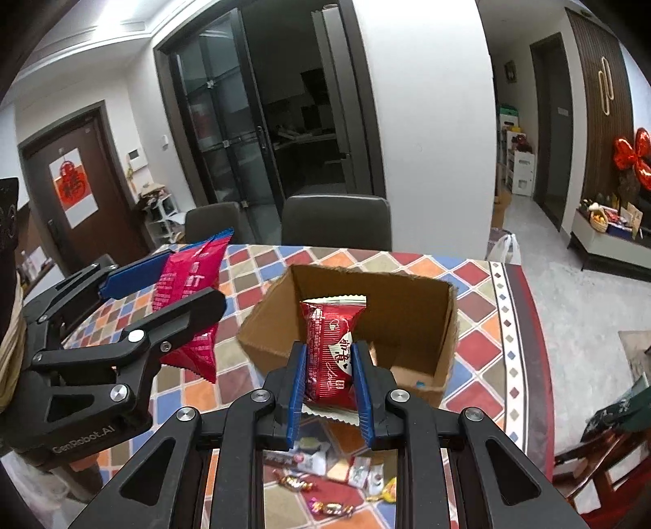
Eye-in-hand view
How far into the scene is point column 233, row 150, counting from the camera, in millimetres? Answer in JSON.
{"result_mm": 1545}
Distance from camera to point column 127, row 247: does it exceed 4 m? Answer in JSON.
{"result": false}
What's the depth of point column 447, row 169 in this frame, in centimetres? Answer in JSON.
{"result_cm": 107.0}
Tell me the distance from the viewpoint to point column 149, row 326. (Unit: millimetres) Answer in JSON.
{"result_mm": 82}
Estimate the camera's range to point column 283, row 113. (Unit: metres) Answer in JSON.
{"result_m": 3.115}
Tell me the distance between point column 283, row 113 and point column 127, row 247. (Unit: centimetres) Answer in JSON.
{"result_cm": 283.3}
